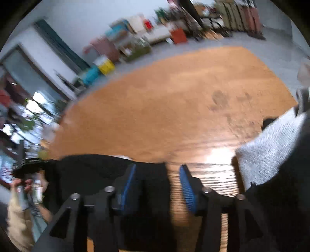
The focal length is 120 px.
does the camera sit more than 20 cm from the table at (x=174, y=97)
yes
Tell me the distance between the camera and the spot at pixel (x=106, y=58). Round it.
around 179 cm
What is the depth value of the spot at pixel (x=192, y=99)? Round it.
around 25 cm
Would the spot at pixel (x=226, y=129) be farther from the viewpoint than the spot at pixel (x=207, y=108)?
no
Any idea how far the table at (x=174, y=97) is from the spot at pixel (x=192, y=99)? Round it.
around 5 cm
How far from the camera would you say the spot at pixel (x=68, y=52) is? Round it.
around 170 cm
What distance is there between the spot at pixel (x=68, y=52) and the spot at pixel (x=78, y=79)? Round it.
around 78 cm
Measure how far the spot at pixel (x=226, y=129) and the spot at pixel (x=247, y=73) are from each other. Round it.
around 20 cm
